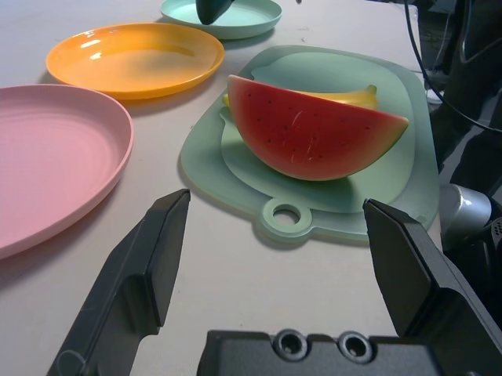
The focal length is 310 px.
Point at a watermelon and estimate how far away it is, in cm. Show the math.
Location: (309, 137)
Edge pixels: (234, 119), (382, 155)
Size in pixels = √((382 - 234)² + (155 - 119)²) = 152 px
Actual size ≈ 11.6 cm
Depth = focal length × actual size / size in pixels = 310 × 11.6 / 152 = 23.7 cm
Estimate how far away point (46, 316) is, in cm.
17.2
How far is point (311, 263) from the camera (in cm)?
20.3
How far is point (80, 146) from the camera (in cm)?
27.2
